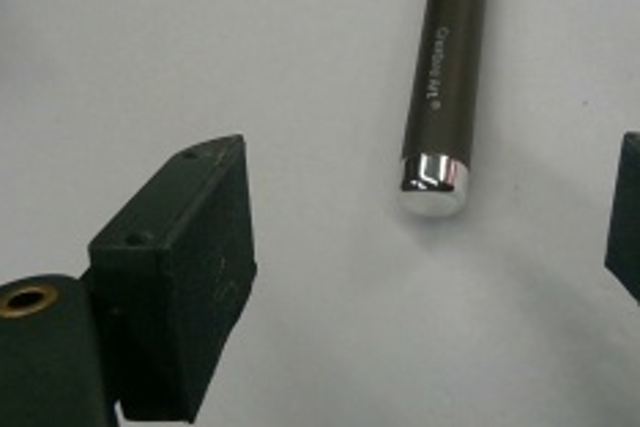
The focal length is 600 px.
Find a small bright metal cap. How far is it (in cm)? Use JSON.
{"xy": [433, 187], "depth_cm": 15.0}
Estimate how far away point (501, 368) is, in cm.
14.5
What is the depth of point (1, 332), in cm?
6.4
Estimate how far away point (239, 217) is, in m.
0.10
